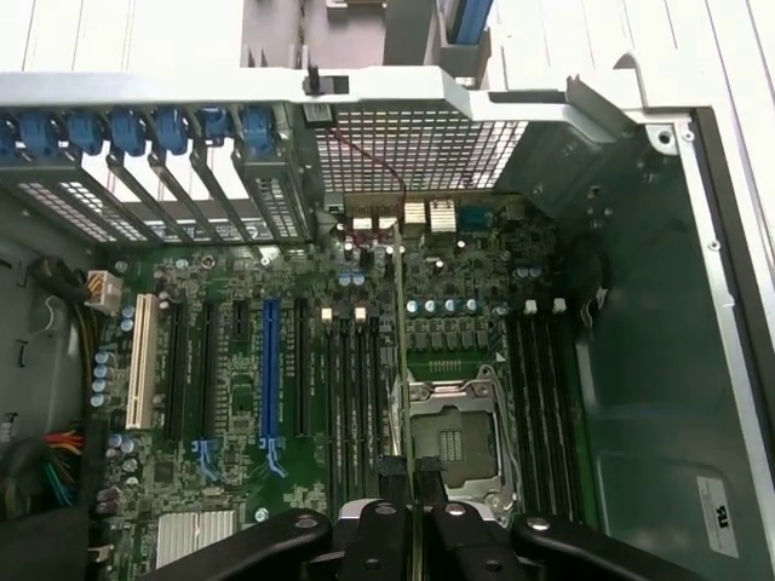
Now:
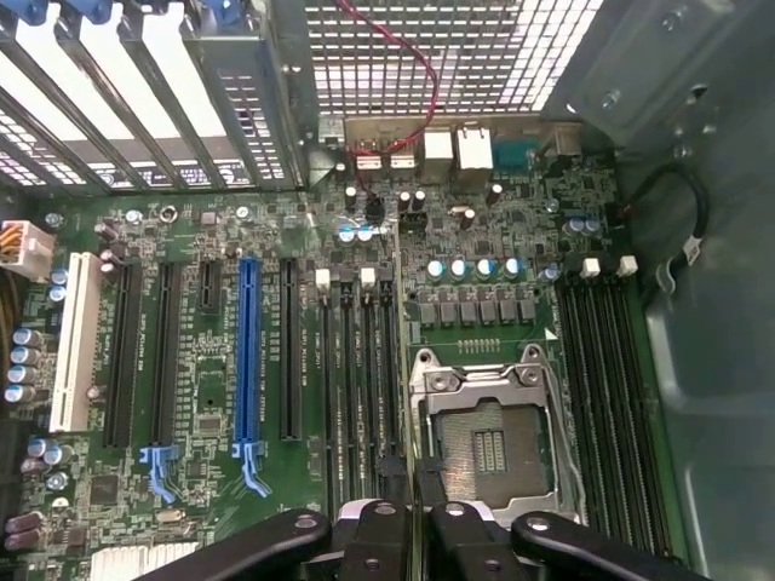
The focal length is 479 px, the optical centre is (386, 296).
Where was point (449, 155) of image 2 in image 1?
[423, 221]
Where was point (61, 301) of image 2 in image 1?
[130, 331]
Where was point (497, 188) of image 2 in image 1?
[461, 243]
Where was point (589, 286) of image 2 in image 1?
[531, 319]
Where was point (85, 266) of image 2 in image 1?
[148, 304]
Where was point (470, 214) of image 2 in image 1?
[440, 264]
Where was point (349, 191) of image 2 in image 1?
[347, 246]
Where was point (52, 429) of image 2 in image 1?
[128, 426]
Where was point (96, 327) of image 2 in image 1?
[155, 350]
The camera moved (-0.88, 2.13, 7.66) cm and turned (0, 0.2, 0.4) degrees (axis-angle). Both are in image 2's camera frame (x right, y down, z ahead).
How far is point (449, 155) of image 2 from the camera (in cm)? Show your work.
Same point in image 1: (423, 221)
Lens distortion: small
Corrected for the turn = (423, 221) rotated by (0, -0.2, -0.4) degrees = (421, 221)
Shift in y = 221 − 155 = 66 px
Pixels from centre = 221 − 296 = -75 px
Depth = (focal length × move down − pixels from centre × move ahead) / shift = (479 × 2.13 − (-75) × 7.66) / 66 = (1020.27 − (-574.5)) / 66 = 1594.77 / 66 = 24.2 cm
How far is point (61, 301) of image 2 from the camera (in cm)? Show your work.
Same point in image 1: (130, 331)
Lens distortion: small
Corrected for the turn = (130, 331) rotated by (0, -0.2, -0.4) degrees = (128, 333)
Shift in x = 128 − 61 = 67 px
Pixels from centre = 128 − 386 = -258 px
Depth = (focal length × move right − pixels from centre × move ahead) / shift = (479 × (-0.88) − (-258) × 7.66) / 67 = (-421.52 − (-1976.28)) / 67 = 1554.76 / 67 = 23.2 cm
